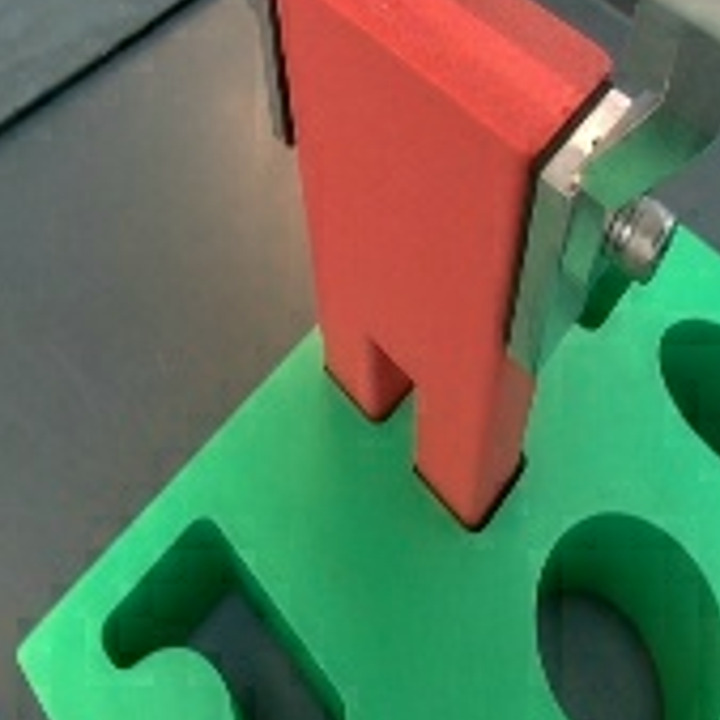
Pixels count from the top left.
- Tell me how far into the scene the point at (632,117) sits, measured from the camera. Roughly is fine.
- About 4 inches.
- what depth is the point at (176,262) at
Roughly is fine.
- About 11 inches.
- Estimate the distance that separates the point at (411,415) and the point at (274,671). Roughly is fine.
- About 3 inches.
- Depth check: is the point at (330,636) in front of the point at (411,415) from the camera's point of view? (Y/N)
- Y.
